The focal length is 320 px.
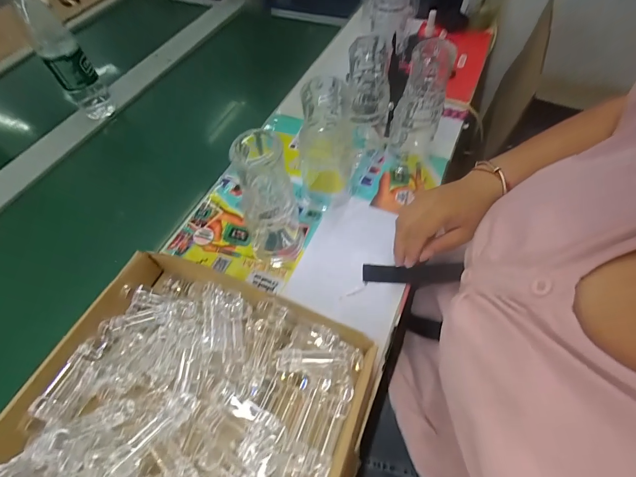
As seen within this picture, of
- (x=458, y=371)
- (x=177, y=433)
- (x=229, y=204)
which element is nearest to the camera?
(x=458, y=371)

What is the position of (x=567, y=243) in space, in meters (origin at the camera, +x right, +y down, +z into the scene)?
(0.183, 0.004, 0.235)

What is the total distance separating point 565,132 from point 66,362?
2.017 feet

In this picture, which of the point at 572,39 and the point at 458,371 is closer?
the point at 458,371

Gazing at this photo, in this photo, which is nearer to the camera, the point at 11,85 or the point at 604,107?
the point at 604,107

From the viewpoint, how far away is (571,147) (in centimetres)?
36.7

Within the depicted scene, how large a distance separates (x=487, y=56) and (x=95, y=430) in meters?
1.00

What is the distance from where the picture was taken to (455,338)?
29.2cm

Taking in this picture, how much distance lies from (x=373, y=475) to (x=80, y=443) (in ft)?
1.09

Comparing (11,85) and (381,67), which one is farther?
(11,85)

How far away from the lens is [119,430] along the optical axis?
12.45 inches

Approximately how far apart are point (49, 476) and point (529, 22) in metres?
1.20

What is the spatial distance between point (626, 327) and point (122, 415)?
1.370ft

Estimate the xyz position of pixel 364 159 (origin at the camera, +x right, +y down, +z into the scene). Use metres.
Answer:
(0.078, -0.131, 0.530)

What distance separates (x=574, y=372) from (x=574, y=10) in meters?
0.73

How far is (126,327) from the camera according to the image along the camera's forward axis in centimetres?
35.4

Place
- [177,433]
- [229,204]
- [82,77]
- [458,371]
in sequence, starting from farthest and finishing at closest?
[82,77] → [229,204] → [177,433] → [458,371]

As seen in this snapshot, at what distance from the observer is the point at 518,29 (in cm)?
80.0

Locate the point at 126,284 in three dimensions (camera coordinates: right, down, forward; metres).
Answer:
(-0.228, 0.055, 0.380)

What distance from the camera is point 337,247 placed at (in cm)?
49.9

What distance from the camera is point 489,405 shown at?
23.1 cm

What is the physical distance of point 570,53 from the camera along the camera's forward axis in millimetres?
646

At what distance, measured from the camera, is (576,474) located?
0.18 meters
